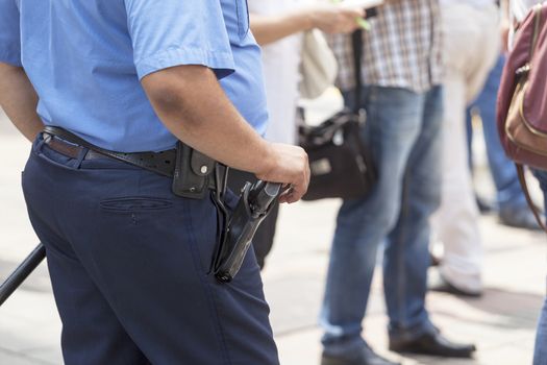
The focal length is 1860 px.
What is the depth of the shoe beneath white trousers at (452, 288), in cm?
951.2
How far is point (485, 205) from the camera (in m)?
13.46
